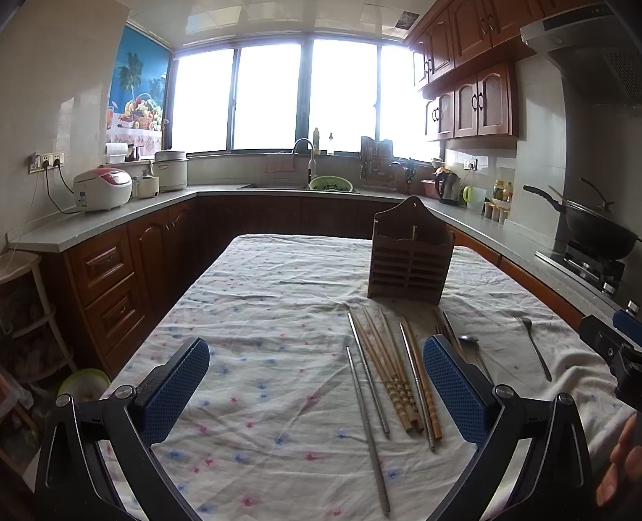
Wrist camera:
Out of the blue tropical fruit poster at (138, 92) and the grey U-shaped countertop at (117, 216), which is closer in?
the grey U-shaped countertop
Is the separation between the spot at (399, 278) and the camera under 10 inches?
no
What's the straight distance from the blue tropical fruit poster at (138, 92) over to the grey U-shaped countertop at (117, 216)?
58.1 inches
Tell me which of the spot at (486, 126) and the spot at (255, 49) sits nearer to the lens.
the spot at (486, 126)
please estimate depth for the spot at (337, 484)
6.1 inches
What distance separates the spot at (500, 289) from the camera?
20.2 inches
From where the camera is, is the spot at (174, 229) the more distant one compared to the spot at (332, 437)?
yes
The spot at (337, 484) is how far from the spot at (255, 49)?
111.4 inches
